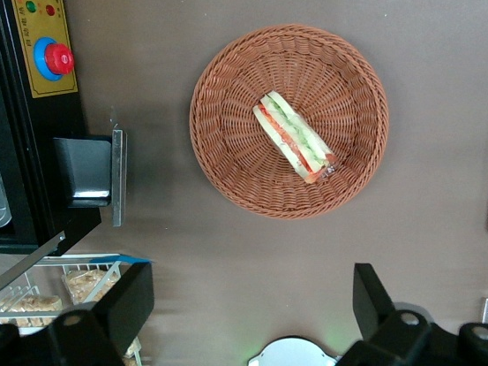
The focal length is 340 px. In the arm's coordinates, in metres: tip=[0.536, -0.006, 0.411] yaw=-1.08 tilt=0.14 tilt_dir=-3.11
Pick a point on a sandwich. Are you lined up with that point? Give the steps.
Sandwich: at (293, 135)
Going straight down, the gripper lands at: (285, 128)
Gap right in the picture ≈ 0.011 m
Gap up in the picture ≈ -0.009 m
Picture right, in the arm's axes = (cos(yaw), sin(yaw)) = (cos(-1.08), sin(-1.08)) = (0.471, -0.882)
Picture up, in the arm's axes = (-sin(yaw), cos(yaw)) = (0.882, 0.471)
Move = gap right × picture right + gap up × picture up = 0.011 × (0.471, -0.882) + (-0.009) × (0.882, 0.471) = (-0.003, -0.014) m
Target = tip + move = (0.536, -0.006) + (-0.003, -0.014) = (0.533, -0.020) m
Distance to move = √((-0.003)² + (-0.014)²) = 0.014 m
Lined up (within 0.02 m)? 0.014 < 0.02, so yes
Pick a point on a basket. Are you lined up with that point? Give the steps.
Basket: at (226, 75)
Going straight down, the gripper lands at: (285, 128)
Gap right in the picture ≈ -0.090 m
Gap up in the picture ≈ 0.070 m
Picture right, in the arm's axes = (cos(yaw), sin(yaw)) = (cos(-1.08), sin(-1.08)) = (0.471, -0.882)
Picture up, in the arm's axes = (-sin(yaw), cos(yaw)) = (0.882, 0.471)
Move = gap right × picture right + gap up × picture up = -0.090 × (0.471, -0.882) + 0.070 × (0.882, 0.471) = (0.019, 0.112) m
Target = tip + move = (0.536, -0.006) + (0.019, 0.112) = (0.555, 0.106) m
Distance to move = √(0.019² + 0.112²) = 0.114 m
Lined up (within 0.02 m)? 0.114 ≥ 0.02, so no
